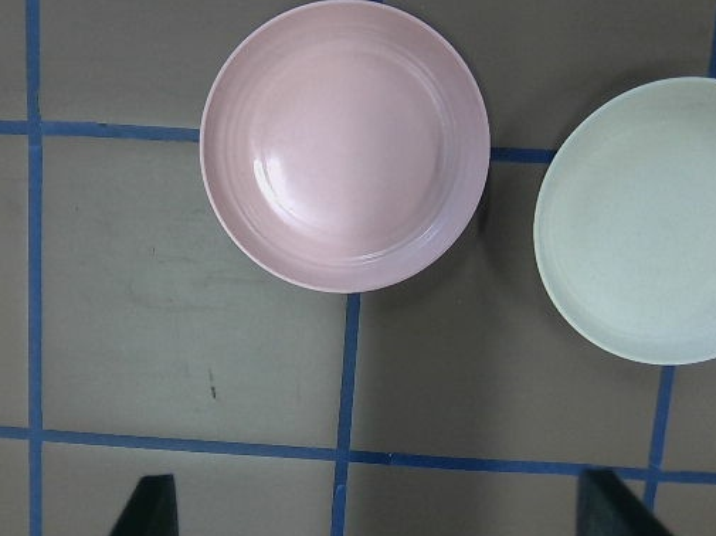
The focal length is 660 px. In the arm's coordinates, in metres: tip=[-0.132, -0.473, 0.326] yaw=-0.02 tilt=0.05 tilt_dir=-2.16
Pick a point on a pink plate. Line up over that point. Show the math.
Pink plate: pixel (348, 141)
Going straight down, the gripper lands at: (350, 260)
Error right in the image ≈ -0.002 m
Error up in the image ≈ 0.089 m
Image right, in the arm's axes = (cos(yaw), sin(yaw)) = (cos(-0.02), sin(-0.02)) = (1.000, -0.020)
Image up, in the arm's axes = (-sin(yaw), cos(yaw)) = (0.020, 1.000)
Move = error right × image right + error up × image up = -0.002 × (1.000, -0.020) + 0.089 × (0.020, 1.000) = (0.000, 0.089) m
Goal = tip + move = (-0.132, -0.473) + (0.000, 0.089) = (-0.132, -0.384) m
Length of the move = √(0.000² + 0.089²) = 0.089 m
Lined up already (within 0.02 m)? 0.089 ≥ 0.02, so no
